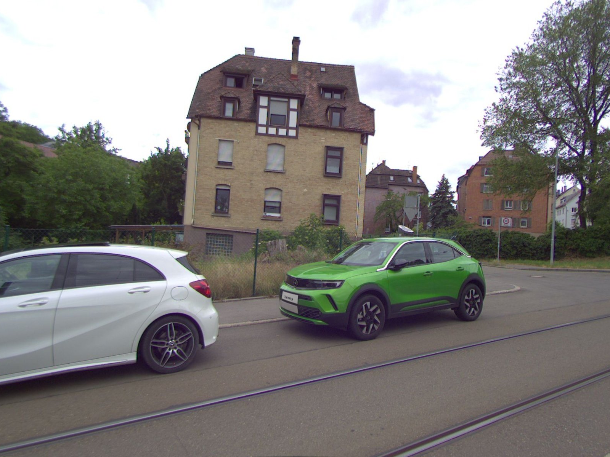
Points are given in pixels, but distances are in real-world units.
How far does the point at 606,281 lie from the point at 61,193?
43.6 metres

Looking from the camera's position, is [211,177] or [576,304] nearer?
[576,304]

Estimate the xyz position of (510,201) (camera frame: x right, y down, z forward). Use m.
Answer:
(37.46, -4.81, 69.48)

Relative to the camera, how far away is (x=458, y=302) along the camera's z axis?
22.8 feet

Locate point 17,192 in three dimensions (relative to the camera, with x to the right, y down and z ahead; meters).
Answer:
(-33.81, -4.11, 43.46)

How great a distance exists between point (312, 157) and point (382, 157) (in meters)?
57.1

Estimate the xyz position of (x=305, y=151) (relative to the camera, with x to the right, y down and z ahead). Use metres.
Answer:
(0.02, -5.06, 25.78)

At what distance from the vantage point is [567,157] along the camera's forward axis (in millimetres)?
28943

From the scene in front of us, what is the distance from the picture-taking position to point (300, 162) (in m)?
25.8

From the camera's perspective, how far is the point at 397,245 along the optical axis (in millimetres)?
6341

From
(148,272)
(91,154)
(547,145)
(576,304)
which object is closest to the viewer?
(148,272)

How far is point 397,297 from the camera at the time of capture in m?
6.00

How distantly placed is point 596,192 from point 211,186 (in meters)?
26.9

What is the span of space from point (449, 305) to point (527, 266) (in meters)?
16.0

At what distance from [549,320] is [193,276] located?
6431mm

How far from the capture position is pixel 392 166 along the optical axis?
77.0 m

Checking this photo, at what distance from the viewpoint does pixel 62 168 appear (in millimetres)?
39483

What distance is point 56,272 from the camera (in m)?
3.75

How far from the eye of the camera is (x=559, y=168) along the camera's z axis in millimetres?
29229

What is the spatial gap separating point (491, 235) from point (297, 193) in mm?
16570

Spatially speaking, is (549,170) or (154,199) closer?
(549,170)

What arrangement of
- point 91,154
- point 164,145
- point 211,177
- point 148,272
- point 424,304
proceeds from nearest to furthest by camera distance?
1. point 148,272
2. point 424,304
3. point 211,177
4. point 91,154
5. point 164,145

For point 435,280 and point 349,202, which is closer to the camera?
point 435,280
